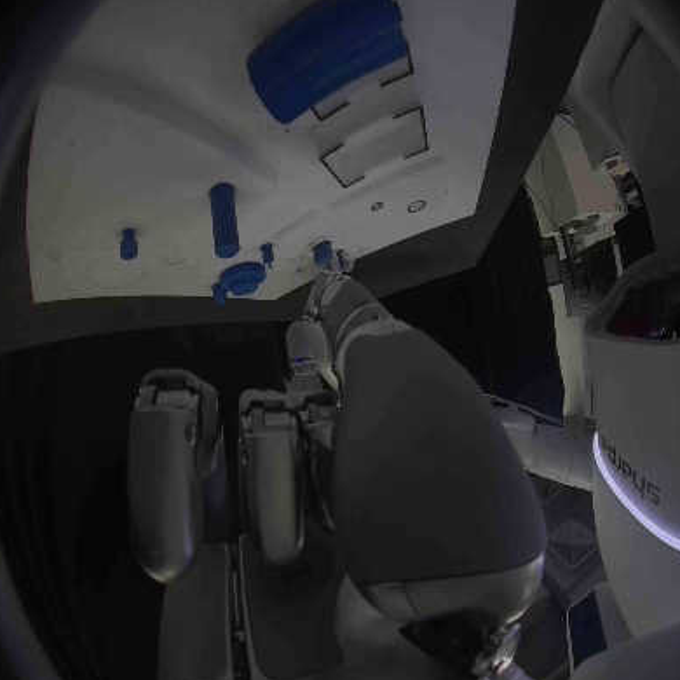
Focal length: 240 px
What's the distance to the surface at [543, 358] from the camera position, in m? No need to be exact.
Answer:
Its depth is about 1.03 m.
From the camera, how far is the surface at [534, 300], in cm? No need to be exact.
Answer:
That's 107 cm.
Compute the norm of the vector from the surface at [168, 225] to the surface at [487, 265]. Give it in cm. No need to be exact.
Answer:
They're about 153 cm apart.
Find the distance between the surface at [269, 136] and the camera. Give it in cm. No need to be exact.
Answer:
12 cm from the camera.
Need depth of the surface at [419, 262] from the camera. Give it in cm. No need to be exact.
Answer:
About 48 cm from the camera.
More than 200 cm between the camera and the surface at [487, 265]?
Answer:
no
